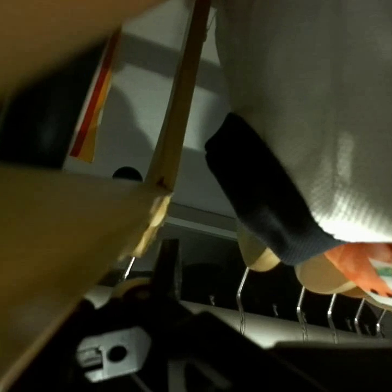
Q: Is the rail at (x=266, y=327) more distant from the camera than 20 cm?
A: yep
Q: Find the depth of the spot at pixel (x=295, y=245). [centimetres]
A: 16.3 cm
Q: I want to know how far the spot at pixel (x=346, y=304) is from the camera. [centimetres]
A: 30.3 cm
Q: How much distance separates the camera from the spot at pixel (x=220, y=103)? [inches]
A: 17.4 in
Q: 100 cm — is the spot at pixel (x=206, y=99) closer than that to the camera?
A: yep
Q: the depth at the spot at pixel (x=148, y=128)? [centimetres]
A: 47.8 cm
